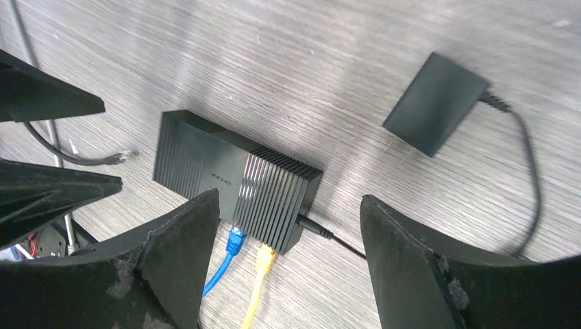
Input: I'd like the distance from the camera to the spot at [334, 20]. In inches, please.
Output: 7.8 inches.
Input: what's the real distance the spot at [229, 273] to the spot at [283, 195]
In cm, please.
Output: 12.6 centimetres.
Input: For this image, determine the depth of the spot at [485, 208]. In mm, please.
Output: 183 millimetres.
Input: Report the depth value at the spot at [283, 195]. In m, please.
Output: 0.212 metres.
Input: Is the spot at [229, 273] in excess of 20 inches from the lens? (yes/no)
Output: No.
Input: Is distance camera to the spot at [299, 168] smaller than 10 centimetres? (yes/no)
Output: No.
